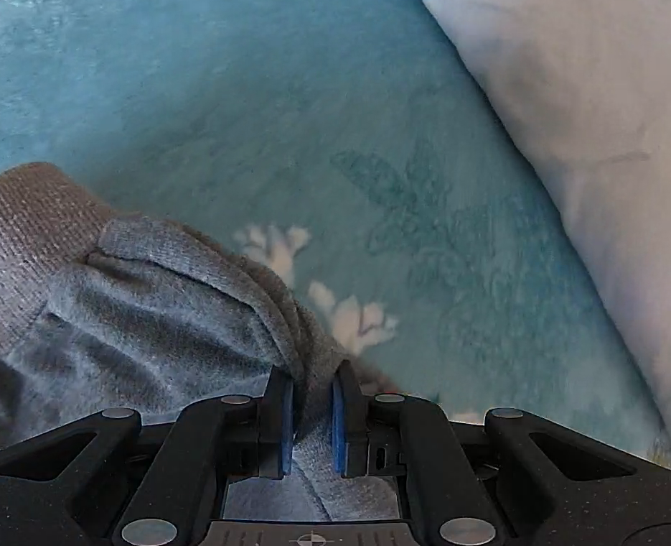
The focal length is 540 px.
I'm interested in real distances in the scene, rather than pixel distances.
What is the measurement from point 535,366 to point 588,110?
0.510 feet

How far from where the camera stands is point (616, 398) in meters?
0.33

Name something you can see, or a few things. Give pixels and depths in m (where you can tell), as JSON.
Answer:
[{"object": "pale quilt", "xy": [640, 83], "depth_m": 0.310}, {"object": "grey sweatpants", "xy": [44, 306]}, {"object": "teal plush blanket", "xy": [145, 47], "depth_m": 0.223}]

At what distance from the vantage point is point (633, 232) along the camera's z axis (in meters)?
0.30

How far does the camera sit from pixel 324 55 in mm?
264

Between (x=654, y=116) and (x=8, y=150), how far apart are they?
15.01 inches

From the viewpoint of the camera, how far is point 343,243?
261mm

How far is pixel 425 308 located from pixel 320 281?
0.198ft

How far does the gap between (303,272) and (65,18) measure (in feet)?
0.55

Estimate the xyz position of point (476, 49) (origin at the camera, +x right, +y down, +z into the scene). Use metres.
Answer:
(0.083, -0.128, 0.286)

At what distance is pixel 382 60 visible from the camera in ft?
0.91

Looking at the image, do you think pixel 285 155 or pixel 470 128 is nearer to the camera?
pixel 285 155

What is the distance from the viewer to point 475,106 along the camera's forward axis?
11.89 inches

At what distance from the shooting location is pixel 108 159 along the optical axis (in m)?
0.21

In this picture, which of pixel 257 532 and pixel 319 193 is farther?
pixel 319 193

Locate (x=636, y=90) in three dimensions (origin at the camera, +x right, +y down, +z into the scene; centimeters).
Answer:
(20.4, -11.9, 30.6)

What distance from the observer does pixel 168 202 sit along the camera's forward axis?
225 millimetres

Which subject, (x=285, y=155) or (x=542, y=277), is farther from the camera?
(x=542, y=277)
